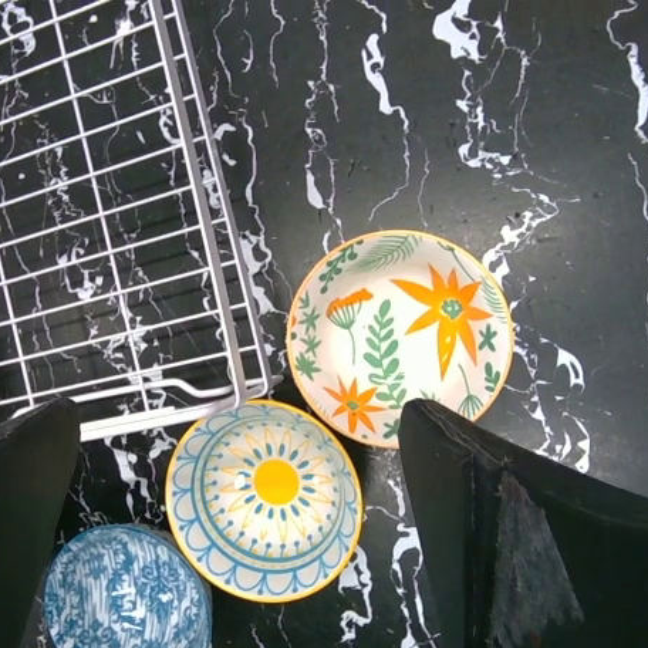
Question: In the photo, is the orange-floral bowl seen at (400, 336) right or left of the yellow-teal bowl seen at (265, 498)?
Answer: right

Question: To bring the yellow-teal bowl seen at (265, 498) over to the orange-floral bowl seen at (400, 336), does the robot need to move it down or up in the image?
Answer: up

